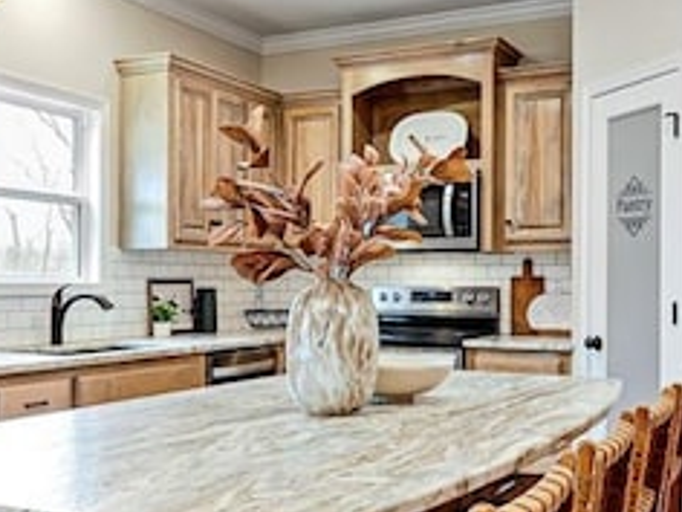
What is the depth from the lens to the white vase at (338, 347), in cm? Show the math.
Edges: (332, 278), (332, 416)
True span across the view: about 30.3 cm
Span in pixels = 416 - 278 = 138 px
Focal length: about 960 px
Distance = focal length * true span / span in pixels = 960 * 30.3 / 138 = 210.8 cm
